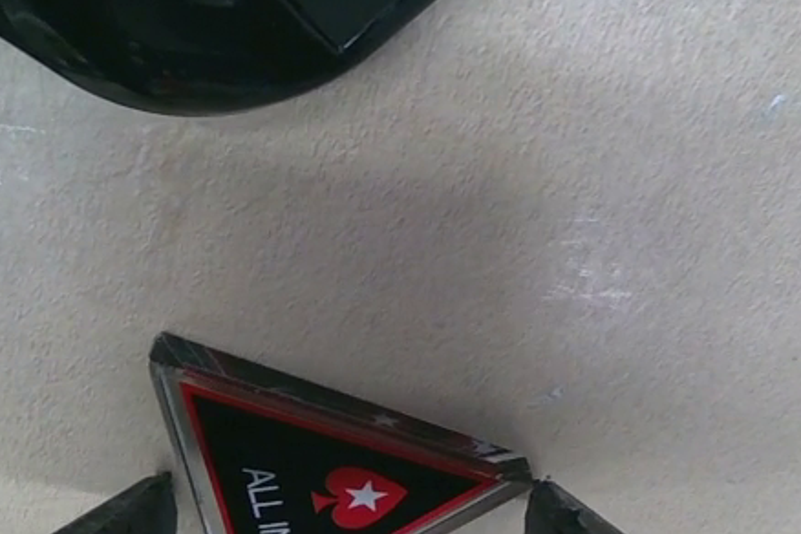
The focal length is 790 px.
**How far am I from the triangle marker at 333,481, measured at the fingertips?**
0.4 in

